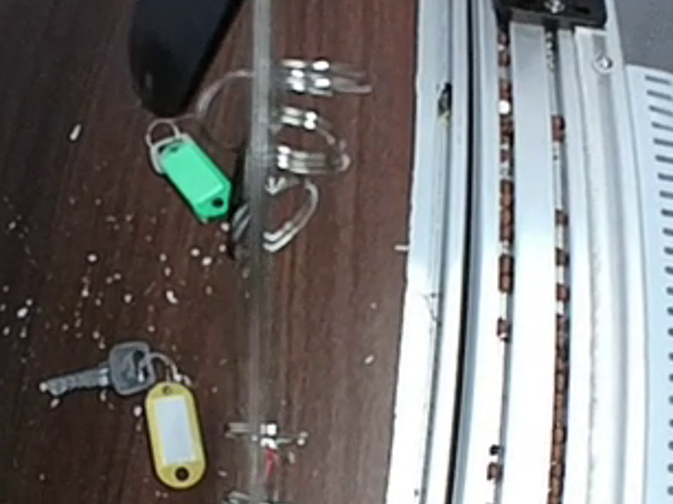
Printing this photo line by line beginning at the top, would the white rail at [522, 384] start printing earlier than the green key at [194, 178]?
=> no
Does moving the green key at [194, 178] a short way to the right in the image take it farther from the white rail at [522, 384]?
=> no
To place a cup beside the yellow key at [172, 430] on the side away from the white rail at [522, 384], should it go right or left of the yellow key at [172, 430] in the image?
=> left
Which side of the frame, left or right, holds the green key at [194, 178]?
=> left
